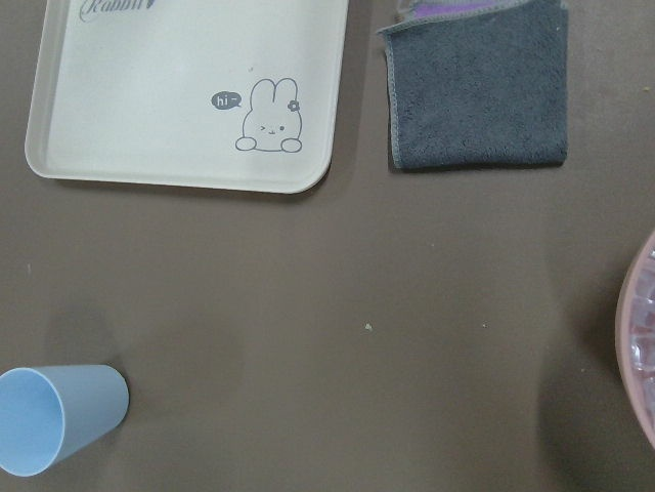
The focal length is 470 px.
### Taking depth into account, what's the distance between the spot at <450, 37> and the spot at <13, 157>?
0.430 m or so.

### Taking depth into account, what's the distance between the spot at <206, 329> and the spot at <234, 123>?
0.177 m or so.

### Taking depth into account, what's the distance between the spot at <70, 52> and the spot at <435, 463>?
0.495 m or so.

### From the camera's point of view, which is nearer: the spot at <435, 463> or the spot at <13, 157>?
Closer: the spot at <435, 463>

